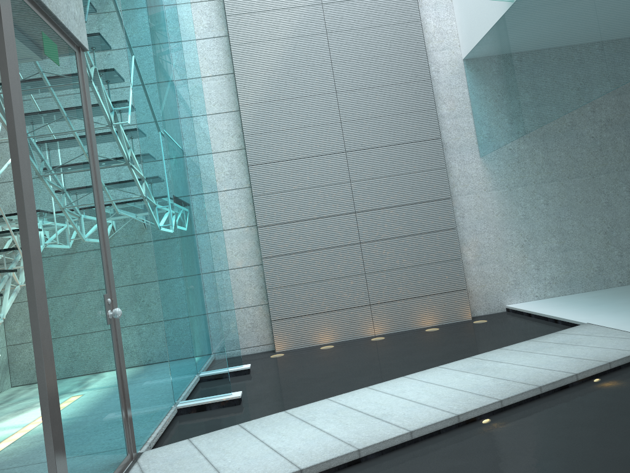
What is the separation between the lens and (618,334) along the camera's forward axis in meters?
3.63

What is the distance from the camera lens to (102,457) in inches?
88.5

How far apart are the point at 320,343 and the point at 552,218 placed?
2.79 meters

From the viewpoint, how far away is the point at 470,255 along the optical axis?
5705 mm

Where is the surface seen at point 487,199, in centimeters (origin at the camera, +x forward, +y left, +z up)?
(576, -182, 19)

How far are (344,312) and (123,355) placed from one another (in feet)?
9.87

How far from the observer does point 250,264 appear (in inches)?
219

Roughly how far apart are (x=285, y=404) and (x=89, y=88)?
7.07ft

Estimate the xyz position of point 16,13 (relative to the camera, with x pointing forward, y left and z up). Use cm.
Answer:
(207, 113, 77)

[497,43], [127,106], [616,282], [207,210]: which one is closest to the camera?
[127,106]

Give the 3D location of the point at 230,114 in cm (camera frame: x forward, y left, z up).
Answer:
(566, 88, 107)

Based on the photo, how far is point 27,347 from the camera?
5374mm

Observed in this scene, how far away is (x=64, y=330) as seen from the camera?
6.77 ft

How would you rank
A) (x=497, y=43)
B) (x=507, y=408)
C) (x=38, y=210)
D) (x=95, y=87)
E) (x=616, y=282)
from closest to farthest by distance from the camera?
(x=38, y=210) → (x=507, y=408) → (x=95, y=87) → (x=497, y=43) → (x=616, y=282)

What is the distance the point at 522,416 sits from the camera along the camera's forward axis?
2.57m

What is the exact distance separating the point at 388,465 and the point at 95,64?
249 centimetres

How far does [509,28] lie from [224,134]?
289 centimetres

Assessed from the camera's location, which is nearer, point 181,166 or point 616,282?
point 181,166

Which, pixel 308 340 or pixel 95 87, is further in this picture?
pixel 308 340

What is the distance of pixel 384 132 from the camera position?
5.56m

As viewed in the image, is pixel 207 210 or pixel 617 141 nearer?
pixel 207 210

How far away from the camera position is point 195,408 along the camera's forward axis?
3.55 metres

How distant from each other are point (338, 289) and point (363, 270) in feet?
1.03
